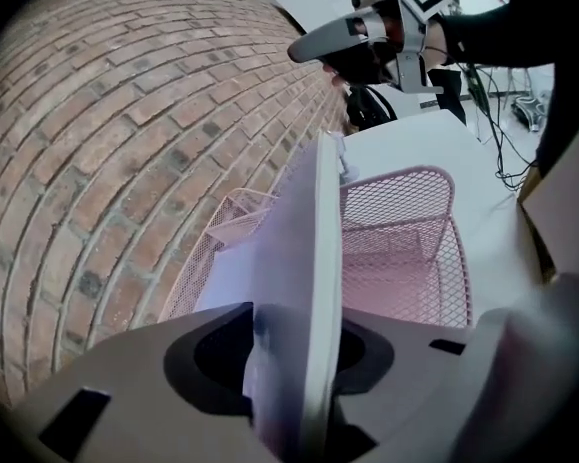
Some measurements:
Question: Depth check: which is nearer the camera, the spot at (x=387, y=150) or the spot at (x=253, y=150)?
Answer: the spot at (x=253, y=150)

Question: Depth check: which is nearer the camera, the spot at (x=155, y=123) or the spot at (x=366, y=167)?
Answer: the spot at (x=155, y=123)

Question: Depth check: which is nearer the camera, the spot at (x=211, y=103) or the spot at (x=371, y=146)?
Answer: the spot at (x=211, y=103)

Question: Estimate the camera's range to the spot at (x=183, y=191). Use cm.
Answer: 23.3cm

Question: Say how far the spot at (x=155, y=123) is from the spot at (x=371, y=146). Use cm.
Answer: 72.9cm

